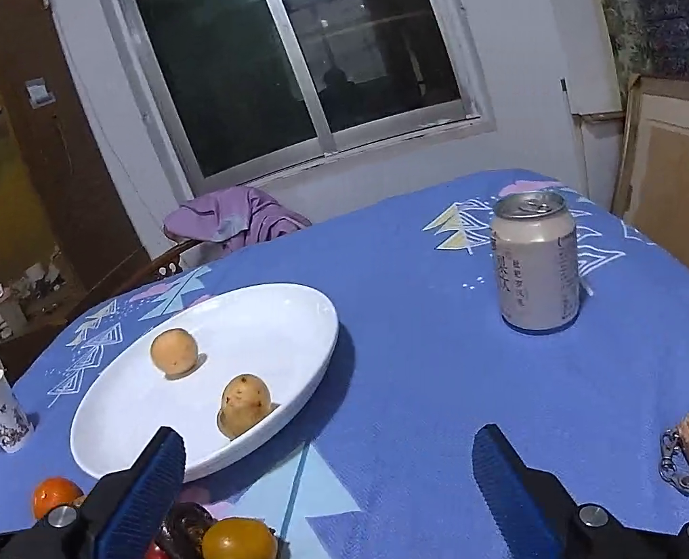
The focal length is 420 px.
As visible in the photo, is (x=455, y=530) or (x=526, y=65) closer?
(x=455, y=530)

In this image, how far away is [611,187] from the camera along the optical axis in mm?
1302

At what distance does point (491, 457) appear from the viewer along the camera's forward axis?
97mm

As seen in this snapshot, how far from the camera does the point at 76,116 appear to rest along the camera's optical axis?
122.6 centimetres

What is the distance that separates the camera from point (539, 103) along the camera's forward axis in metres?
1.234

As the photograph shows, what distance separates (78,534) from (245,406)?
7.83 inches

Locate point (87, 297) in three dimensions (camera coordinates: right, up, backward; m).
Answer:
(-0.807, -0.040, -1.131)

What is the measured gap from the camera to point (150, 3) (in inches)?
49.60

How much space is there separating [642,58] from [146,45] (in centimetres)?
183.7

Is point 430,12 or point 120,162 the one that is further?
point 120,162

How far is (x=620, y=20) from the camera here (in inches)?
39.47

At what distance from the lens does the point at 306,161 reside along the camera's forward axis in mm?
1509

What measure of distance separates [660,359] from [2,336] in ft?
5.561

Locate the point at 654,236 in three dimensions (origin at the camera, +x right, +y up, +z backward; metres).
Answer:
(0.970, 0.160, -1.041)

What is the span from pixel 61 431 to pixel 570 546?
48.2cm

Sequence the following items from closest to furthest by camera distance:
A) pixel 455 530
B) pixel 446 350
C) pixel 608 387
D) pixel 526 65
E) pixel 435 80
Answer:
pixel 455 530, pixel 608 387, pixel 446 350, pixel 526 65, pixel 435 80

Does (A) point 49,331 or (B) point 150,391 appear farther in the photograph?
(A) point 49,331

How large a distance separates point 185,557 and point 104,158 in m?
1.604

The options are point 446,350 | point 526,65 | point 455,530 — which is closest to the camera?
point 455,530

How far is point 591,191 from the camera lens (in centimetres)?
132.3

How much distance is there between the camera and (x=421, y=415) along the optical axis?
25.1 cm

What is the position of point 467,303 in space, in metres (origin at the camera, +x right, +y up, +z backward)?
(0.106, -0.020, -0.349)

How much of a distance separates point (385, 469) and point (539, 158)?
1.393m
